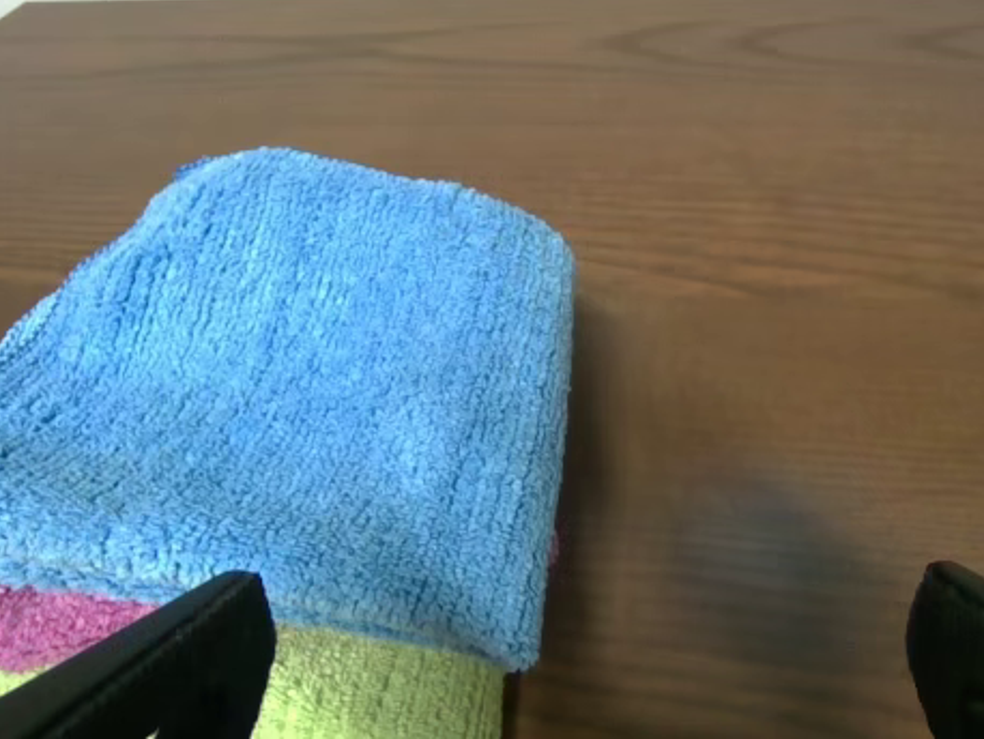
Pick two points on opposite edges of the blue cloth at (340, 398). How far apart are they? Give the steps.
Real size ≈ 13.4 cm
Opposite edges: (1, 342), (563, 436)
Apparent size = √((563 − 1)² + (436 − 342)²) = 570 px
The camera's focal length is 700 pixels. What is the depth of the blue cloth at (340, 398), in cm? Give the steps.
Distance = focal length × real size ÷ apparent size = 700 × 13.4 ÷ 570 = 16.5 cm
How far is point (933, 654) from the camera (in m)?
0.089
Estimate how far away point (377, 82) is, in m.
0.464
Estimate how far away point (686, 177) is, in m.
0.370
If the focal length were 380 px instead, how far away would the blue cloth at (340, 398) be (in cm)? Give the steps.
Distance = focal length × real size ÷ apparent size = 380 × 13.4 ÷ 570 = 8.9 cm
